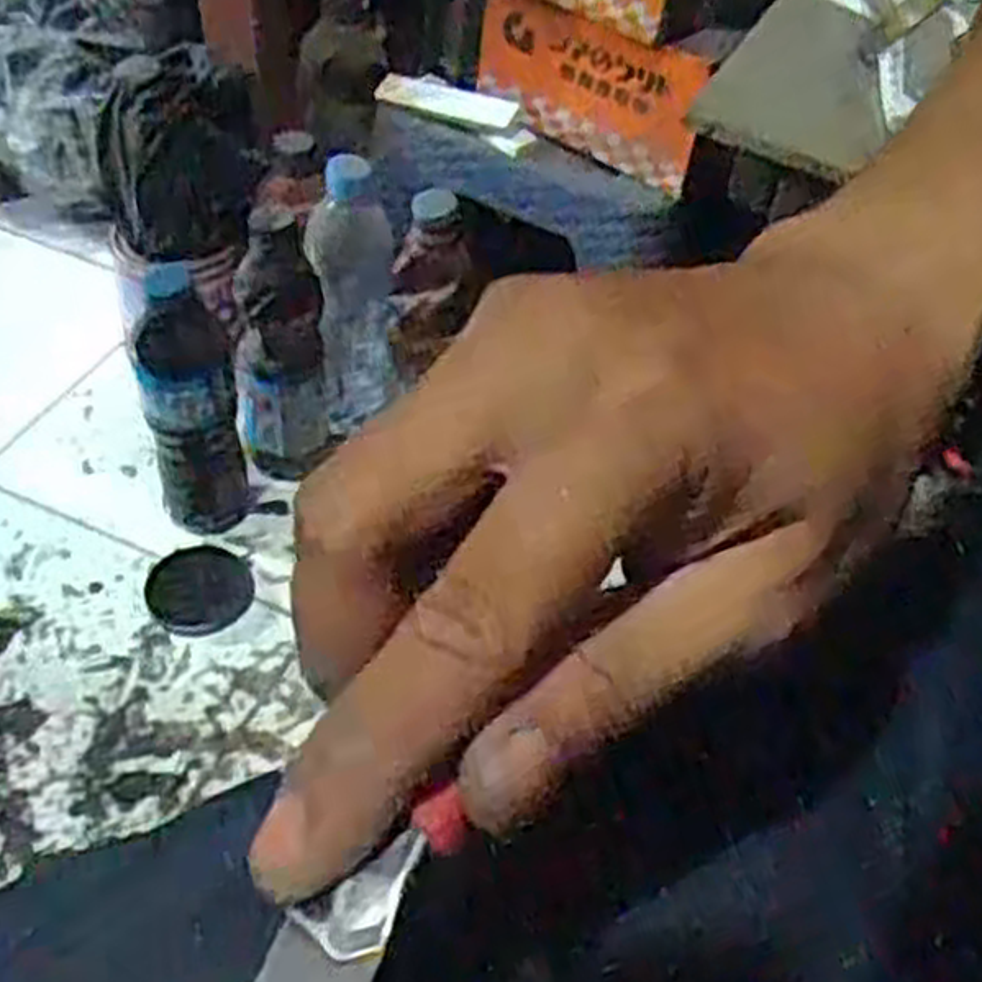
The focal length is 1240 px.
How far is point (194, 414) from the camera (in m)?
0.843
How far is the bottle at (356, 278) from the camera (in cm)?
95.3
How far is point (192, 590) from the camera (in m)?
0.876
